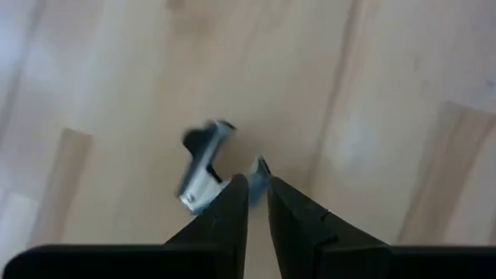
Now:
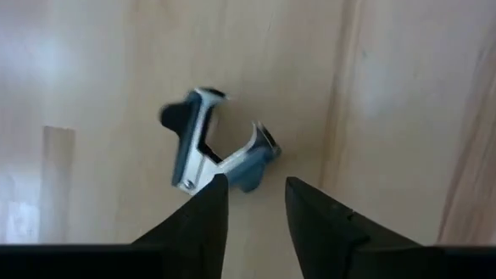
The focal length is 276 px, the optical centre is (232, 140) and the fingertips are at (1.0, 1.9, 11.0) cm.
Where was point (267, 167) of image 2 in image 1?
[262, 190]
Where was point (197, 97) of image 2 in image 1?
[214, 128]
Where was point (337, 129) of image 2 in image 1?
[318, 174]
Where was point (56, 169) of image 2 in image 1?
[66, 168]
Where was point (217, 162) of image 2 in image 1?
[219, 182]
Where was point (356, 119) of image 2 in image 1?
[334, 168]
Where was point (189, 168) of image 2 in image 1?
[194, 184]
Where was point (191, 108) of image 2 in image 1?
[208, 135]
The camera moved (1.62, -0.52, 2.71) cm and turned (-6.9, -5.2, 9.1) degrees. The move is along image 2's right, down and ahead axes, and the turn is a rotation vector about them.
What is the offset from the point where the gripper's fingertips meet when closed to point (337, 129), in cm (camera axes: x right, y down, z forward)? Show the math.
In image 1: (318, 174)
Lens distortion: small
With the camera's turn undone = (318, 174) rotated by (6.9, 5.2, -9.1) degrees = (348, 125)
Disparity in x = 348 - 337 = 11 px
Pixels from centre = 348 - 232 = 116 px
Depth = (focal length × move right - pixels from centre × move ahead) / disparity = (276 × 1.62 - 116 × 2.71) / 11 = (447.12 - 314.36) / 11 = 132.76 / 11 = 12.1 cm
Right of the camera = (x - centre x) × depth / focal length = (337 - 232) × 12.1 / 276 = 4.6 cm
Down from the camera = (y - centre y) × depth / focal length = (129 - 140) × 12.1 / 276 = -0.5 cm
From the fingertips = (right, down, depth) - fingertips = (4.6, -0.5, 12.1) - (1.0, 1.9, 11.0) = (3.6, -2.4, 1.1) cm
Is that point where the fingertips would close? no
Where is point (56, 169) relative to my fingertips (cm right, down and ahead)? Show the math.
In image 1: (66, 168)
Lens distortion: small
With the camera's turn undone = (66, 168) rotated by (6.9, 5.2, -9.1) degrees = (103, 157)
Disparity in x = 103 - 56 = 47 px
Pixels from centre = 103 - 232 = -129 px
Depth = (focal length × move right - pixels from centre × move ahead) / disparity = (276 × 1.62 - (-129) × 2.71) / 47 = (447.12 - (-349.59)) / 47 = 796.71 / 47 = 17.0 cm
Right of the camera ≈ -11.0 cm
Down from the camera ≈ 1.8 cm
From the fingertips = (right, down, depth) - fingertips = (-11.0, 1.8, 17.0) - (1.0, 1.9, 11.0) = (-12.0, -0.1, 6.0) cm
Is that point where the fingertips would close? no
